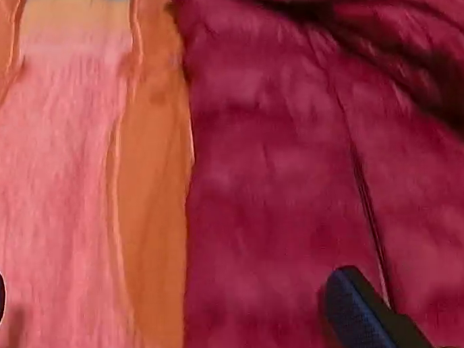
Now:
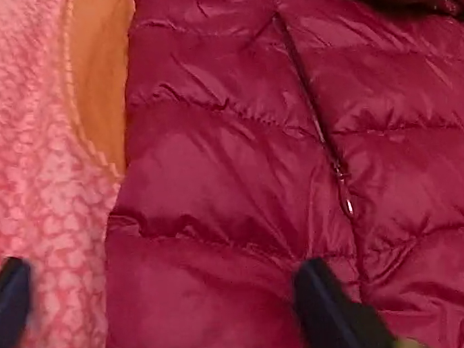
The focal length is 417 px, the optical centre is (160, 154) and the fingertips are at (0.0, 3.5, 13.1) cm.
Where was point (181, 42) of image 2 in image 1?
[248, 215]
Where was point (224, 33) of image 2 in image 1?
[296, 199]
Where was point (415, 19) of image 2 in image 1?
out of view
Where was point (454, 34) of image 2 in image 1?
out of view
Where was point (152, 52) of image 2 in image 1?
[215, 230]
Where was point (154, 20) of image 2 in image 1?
[215, 176]
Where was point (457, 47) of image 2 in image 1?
out of view
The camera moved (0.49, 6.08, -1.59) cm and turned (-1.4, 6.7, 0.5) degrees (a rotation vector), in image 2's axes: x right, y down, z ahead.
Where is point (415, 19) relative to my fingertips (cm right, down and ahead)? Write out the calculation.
Match in image 1: out of view, so can't triangulate
Depth: about 19.9 cm
Right of the camera: about 14.7 cm
Down from the camera: about -7.8 cm
Offset = (right, down, depth) - fingertips = (14.7, -7.8, 19.9) - (0.0, 3.5, 13.1) = (14.7, -11.3, 6.8) cm
Between the fingers? no
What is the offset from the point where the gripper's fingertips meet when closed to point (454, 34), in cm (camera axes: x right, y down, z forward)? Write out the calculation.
Match in image 1: out of view, so can't triangulate
Depth: about 19.0 cm
Right of the camera: about 17.0 cm
Down from the camera: about -6.9 cm
Offset = (right, down, depth) - fingertips = (17.0, -6.9, 19.0) - (0.0, 3.5, 13.1) = (17.0, -10.4, 5.9) cm
Between the fingers? no
